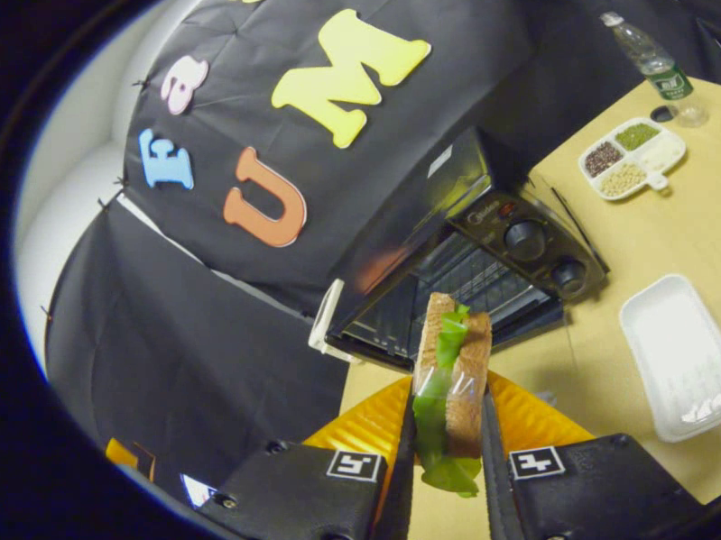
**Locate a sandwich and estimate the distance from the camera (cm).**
x=452, y=380, 11.0 cm

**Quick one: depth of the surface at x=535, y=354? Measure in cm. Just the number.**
29.7

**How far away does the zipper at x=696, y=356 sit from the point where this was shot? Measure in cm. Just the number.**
not visible

